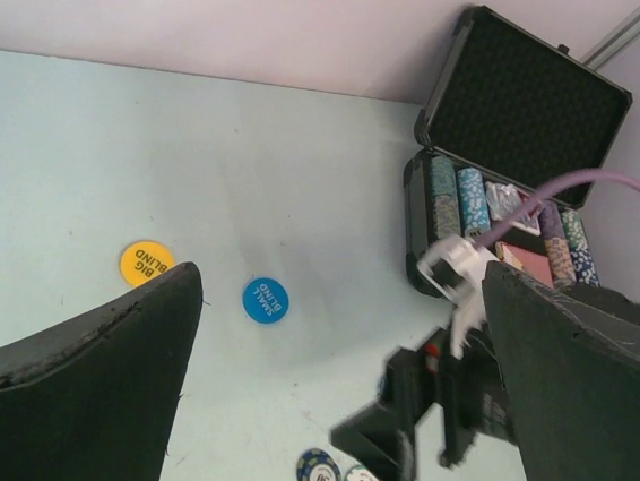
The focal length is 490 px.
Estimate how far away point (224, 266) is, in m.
0.514
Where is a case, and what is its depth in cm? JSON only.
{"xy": [521, 116], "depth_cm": 74.1}
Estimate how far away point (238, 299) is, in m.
0.503
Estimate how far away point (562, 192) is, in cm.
80.9
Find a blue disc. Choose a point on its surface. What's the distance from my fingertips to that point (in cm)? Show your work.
Where the fingertips would meet: pixel (341, 272), depth ≈ 14.9 cm
Blue disc: pixel (265, 294), depth ≈ 51.9 cm
Ahead = object depth − fingertip depth = 51.9 − 14.9 = 37.0 cm
Right of the fingertips ≈ -8.5 cm
Down from the fingertips ≈ 6.8 cm
Straight-line distance = √(ahead² + right² + down²) = √(37.0² + (-8.5)² + 6.8²) = 38.6 cm
